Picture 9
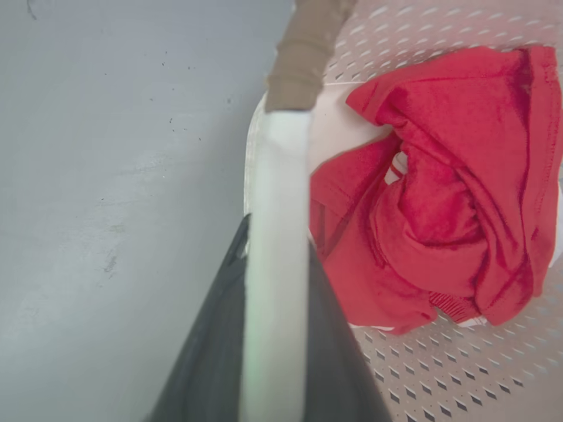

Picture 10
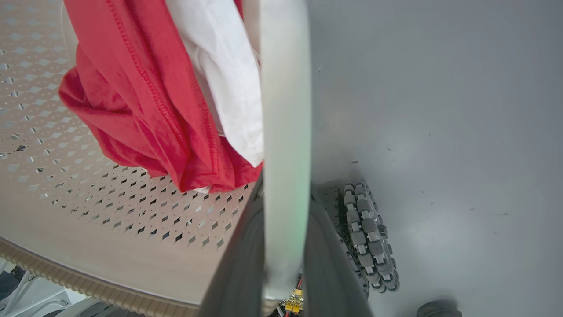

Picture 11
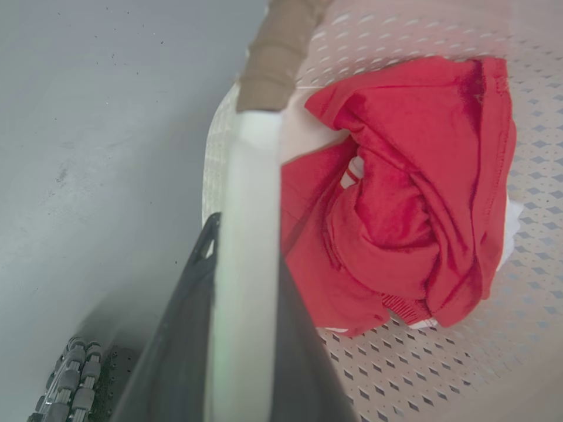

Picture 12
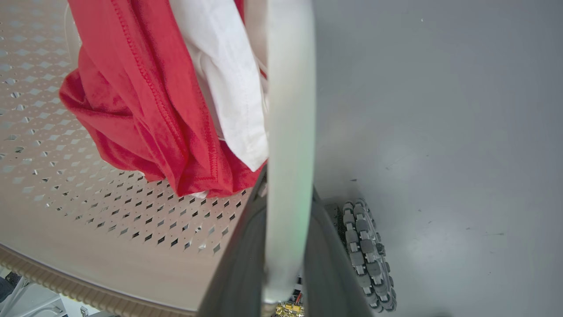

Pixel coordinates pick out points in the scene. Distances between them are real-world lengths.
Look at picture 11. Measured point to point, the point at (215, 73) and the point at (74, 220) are 29.0 cm apart.
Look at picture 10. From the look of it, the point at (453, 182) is 22.9 cm from the camera.
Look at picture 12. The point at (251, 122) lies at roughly 15.8 cm from the camera.
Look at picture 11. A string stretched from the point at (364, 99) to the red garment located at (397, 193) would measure 7.2 cm.
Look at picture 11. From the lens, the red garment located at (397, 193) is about 22.0 cm away.
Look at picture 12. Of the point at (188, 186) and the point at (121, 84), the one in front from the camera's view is the point at (121, 84).
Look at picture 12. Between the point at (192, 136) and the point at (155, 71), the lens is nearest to the point at (155, 71).
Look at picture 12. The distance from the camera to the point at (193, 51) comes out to 14.4 cm.
